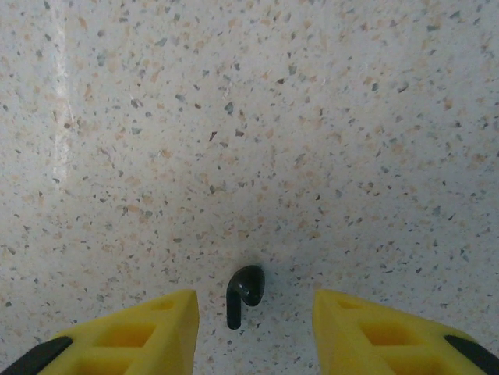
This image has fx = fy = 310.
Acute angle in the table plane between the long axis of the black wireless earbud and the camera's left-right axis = 64 deg
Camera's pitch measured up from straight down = 14 deg
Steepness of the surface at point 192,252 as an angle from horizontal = 0 deg
